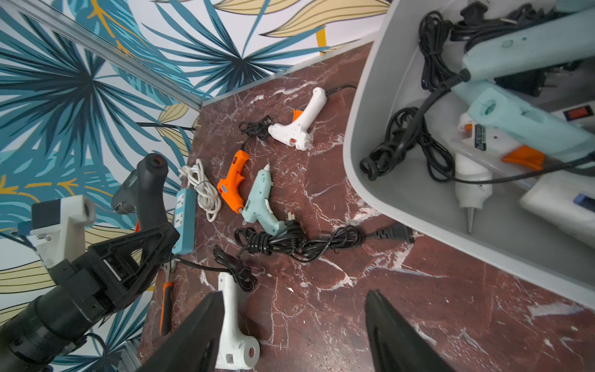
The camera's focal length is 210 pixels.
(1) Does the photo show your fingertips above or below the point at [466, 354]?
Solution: The fingertips appear above the point at [466, 354] in the photo.
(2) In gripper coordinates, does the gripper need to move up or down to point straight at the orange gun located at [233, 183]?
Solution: You'd move down.
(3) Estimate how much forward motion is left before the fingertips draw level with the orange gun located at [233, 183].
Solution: Around 14.1 inches forward.
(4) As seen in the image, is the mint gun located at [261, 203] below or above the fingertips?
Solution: The mint gun located at [261, 203] appears above the fingertips in the image.
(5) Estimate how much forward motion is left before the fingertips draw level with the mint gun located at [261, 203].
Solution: Around 10.8 inches forward.
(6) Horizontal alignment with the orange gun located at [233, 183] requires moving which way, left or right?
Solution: From what I can see, left.
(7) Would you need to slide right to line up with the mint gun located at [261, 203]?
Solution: nope
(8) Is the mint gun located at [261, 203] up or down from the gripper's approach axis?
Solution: You'd move down.
